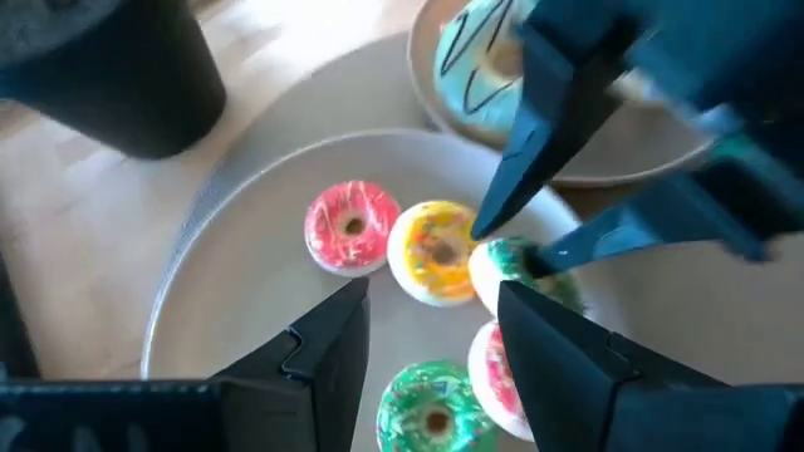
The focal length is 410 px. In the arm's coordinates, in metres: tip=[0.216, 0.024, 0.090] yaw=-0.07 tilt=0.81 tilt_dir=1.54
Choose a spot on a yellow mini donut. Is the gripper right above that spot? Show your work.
Yellow mini donut: pixel (431, 244)
Spot straight below the gripper: (435, 355)
Gap right in the picture ≈ -0.001 m
Gap up in the picture ≈ 0.046 m
Picture right, in the arm's axes = (cos(yaw), sin(yaw)) = (cos(-0.07), sin(-0.07)) = (0.998, -0.070)
Picture up, in the arm's axes = (-sin(yaw), cos(yaw)) = (0.070, 0.998)
Move = gap right × picture right + gap up × picture up = -0.001 × (0.998, -0.070) + 0.046 × (0.070, 0.998) = (0.002, 0.046) m
Target = tip + move = (0.216, 0.024) + (0.002, 0.046) = (0.218, 0.070) m
Distance to move = √(0.002² + 0.046²) = 0.046 m
Lined up (within 0.02 m)? 0.046 ≥ 0.02, so no
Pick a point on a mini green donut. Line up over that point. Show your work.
Mini green donut: pixel (434, 419)
Spot straight below the gripper: (435, 355)
Gap right in the picture ≈ -0.001 m
Gap up in the picture ≈ -0.028 m
Picture right, in the arm's axes = (cos(yaw), sin(yaw)) = (cos(-0.07), sin(-0.07)) = (0.998, -0.070)
Picture up, in the arm's axes = (-sin(yaw), cos(yaw)) = (0.070, 0.998)
Move = gap right × picture right + gap up × picture up = -0.001 × (0.998, -0.070) + (-0.028) × (0.070, 0.998) = (-0.003, -0.028) m
Target = tip + move = (0.216, 0.024) + (-0.003, -0.028) = (0.213, -0.004) m
Distance to move = √((-0.003)² + (-0.028)²) = 0.028 m
Lined up already (within 0.02 m)? 0.028 ≥ 0.02, so no
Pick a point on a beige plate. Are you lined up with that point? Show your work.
Beige plate: pixel (643, 143)
Spot straight below the gripper: (435, 355)
Gap right in the picture ≈ 0.118 m
Gap up in the picture ≈ 0.109 m
Picture right, in the arm's axes = (cos(yaw), sin(yaw)) = (cos(-0.07), sin(-0.07)) = (0.998, -0.070)
Picture up, in the arm's axes = (-sin(yaw), cos(yaw)) = (0.070, 0.998)
Move = gap right × picture right + gap up × picture up = 0.118 × (0.998, -0.070) + 0.109 × (0.070, 0.998) = (0.125, 0.101) m
Target = tip + move = (0.216, 0.024) + (0.125, 0.101) = (0.341, 0.125) m
Distance to move = √(0.125² + 0.101²) = 0.161 m
Lined up (within 0.02 m)? 0.161 ≥ 0.02, so no
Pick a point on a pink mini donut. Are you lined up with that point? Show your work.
Pink mini donut: pixel (353, 212)
Spot straight below the gripper: (435, 355)
Gap right in the picture ≈ -0.040 m
Gap up in the picture ≈ 0.069 m
Picture right, in the arm's axes = (cos(yaw), sin(yaw)) = (cos(-0.07), sin(-0.07)) = (0.998, -0.070)
Picture up, in the arm's axes = (-sin(yaw), cos(yaw)) = (0.070, 0.998)
Move = gap right × picture right + gap up × picture up = -0.040 × (0.998, -0.070) + 0.069 × (0.070, 0.998) = (-0.035, 0.072) m
Target = tip + move = (0.216, 0.024) + (-0.035, 0.072) = (0.181, 0.096) m
Distance to move = √((-0.035)² + 0.072²) = 0.080 m
Lined up (within 0.02 m)? 0.080 ≥ 0.02, so no
